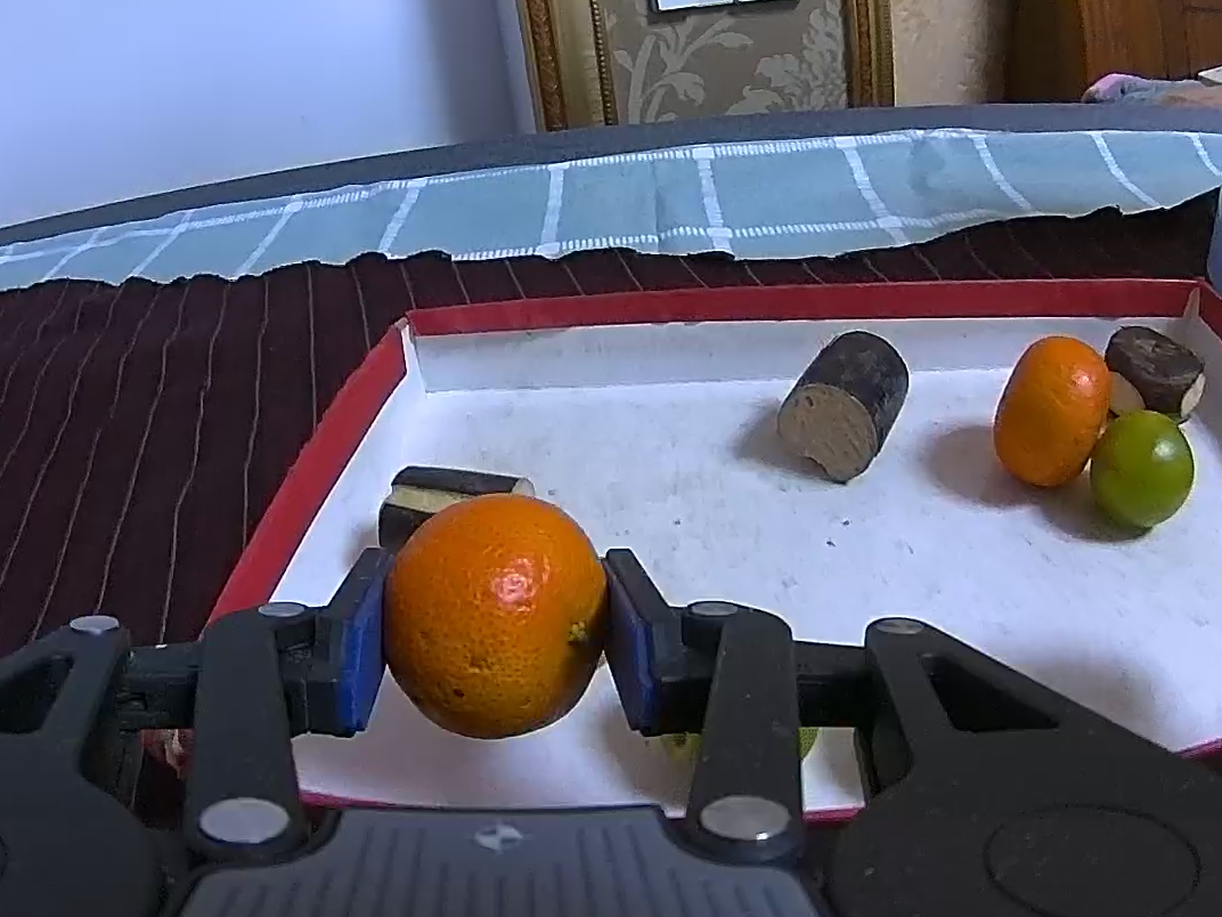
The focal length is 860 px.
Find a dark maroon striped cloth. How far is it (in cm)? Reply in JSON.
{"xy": [71, 447], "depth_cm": 33.7}
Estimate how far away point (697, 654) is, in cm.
10.4
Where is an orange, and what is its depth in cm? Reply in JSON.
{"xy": [495, 595], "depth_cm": 12.4}
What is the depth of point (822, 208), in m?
0.432
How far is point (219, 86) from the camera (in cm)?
83.2
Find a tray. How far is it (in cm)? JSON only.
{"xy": [634, 411], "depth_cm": 29.2}
